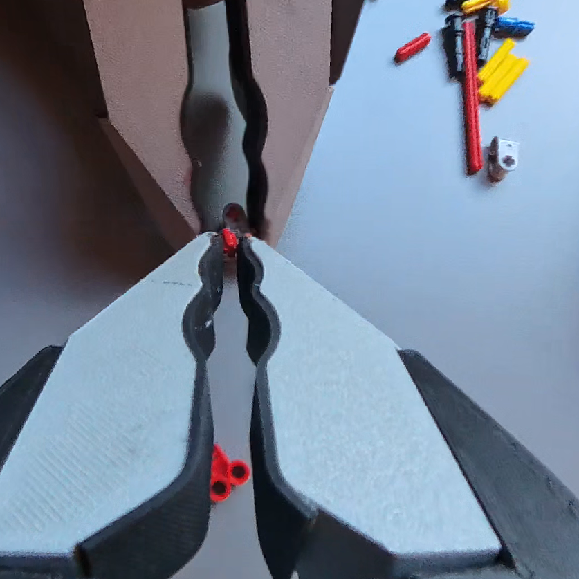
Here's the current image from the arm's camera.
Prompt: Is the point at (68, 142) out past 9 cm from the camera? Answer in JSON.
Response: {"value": true}

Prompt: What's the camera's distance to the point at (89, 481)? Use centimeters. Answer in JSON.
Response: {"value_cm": 6.9}

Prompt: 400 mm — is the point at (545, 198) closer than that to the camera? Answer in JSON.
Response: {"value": true}

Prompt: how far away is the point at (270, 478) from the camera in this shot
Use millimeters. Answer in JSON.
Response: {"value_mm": 73}

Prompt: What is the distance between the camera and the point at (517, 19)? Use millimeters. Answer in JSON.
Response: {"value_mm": 236}

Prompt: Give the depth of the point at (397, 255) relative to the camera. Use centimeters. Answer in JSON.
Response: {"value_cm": 21.2}

